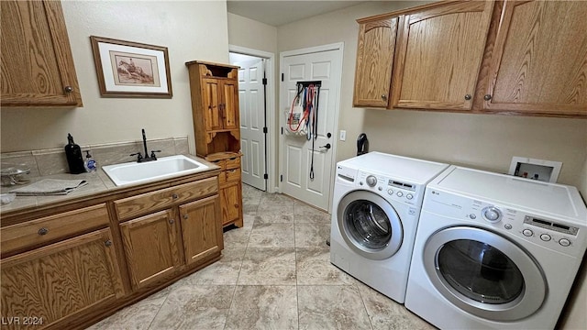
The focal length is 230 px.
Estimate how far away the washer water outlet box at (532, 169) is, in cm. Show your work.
Opposite edges: (509, 166), (559, 172)
Real span: about 35.3 cm
Span in pixels = sqrt((559 - 509)^2 + (172 - 166)^2) = 50 px
Distance = focal length * real span / span in pixels = 230 * 35.3 / 50 = 162.4 cm
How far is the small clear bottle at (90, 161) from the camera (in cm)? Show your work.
Opposite edges: (88, 150), (89, 172)
Real span: about 16.7 cm
Span in pixels = sqrt((89 - 88)^2 + (172 - 150)^2) = 22 px
Distance = focal length * real span / span in pixels = 230 * 16.7 / 22 = 174.6 cm
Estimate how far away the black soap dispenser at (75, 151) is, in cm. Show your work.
Opposite edges: (68, 133), (78, 174)
Real span: about 29.9 cm
Span in pixels = sqrt((78 - 68)^2 + (174 - 133)^2) = 42 px
Distance = focal length * real span / span in pixels = 230 * 29.9 / 42 = 163.7 cm
